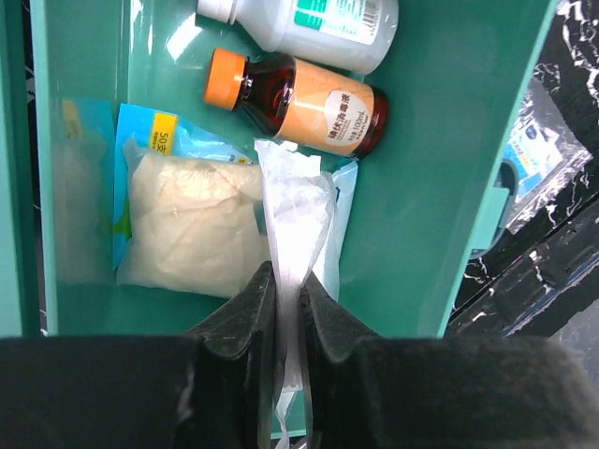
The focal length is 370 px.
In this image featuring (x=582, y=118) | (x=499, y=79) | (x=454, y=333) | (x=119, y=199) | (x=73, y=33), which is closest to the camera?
(x=73, y=33)

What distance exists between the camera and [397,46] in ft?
0.665

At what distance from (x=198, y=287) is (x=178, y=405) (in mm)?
186

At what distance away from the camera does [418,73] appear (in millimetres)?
186

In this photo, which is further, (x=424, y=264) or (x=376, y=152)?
(x=376, y=152)

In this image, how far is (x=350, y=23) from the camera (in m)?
0.182

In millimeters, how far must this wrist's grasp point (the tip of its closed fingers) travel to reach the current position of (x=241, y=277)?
72

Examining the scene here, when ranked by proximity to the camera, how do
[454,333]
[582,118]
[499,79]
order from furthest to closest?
[454,333], [582,118], [499,79]

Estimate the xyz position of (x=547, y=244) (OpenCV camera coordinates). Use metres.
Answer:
(0.244, 0.017, 0.348)

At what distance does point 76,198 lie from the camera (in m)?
0.126

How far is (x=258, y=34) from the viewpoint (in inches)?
7.26

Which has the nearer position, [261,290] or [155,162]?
[261,290]

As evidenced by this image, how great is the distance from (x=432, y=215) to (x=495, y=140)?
0.142ft

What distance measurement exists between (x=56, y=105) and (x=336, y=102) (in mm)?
133

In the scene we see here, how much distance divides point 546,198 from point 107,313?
355 millimetres

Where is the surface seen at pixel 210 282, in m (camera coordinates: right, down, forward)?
(-0.048, 0.032, 0.212)

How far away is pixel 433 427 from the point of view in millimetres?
29

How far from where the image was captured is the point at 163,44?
20.0 cm

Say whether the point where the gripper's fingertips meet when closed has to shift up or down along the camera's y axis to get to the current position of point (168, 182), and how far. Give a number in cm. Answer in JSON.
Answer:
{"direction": "up", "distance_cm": 4.2}

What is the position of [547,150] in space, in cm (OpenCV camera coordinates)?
(20.2, -6.1, 28.9)

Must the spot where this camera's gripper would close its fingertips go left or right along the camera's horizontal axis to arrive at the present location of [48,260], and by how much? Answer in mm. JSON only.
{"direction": "left", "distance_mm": 71}

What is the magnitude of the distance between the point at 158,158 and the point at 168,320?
0.326ft

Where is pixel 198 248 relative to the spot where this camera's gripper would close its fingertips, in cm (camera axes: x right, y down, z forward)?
(-5.0, -0.7, 5.2)

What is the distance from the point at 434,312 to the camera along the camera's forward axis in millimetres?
167

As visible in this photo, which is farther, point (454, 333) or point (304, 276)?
point (454, 333)

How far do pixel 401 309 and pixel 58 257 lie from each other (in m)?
0.154

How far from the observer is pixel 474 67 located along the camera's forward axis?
0.152 m
